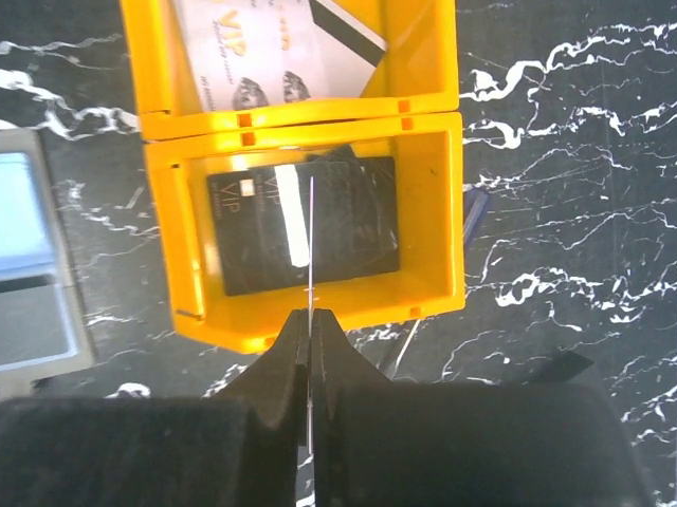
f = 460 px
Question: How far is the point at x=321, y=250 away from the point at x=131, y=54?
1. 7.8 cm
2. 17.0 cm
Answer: 2.

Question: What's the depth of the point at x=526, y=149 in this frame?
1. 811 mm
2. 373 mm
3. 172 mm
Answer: 2.

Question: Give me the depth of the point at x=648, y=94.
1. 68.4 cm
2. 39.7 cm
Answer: 2.

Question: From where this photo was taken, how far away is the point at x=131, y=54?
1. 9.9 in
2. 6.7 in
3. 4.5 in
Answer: 1.

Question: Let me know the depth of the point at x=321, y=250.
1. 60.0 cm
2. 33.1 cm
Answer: 2.

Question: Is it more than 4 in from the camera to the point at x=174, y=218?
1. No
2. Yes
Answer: 2.

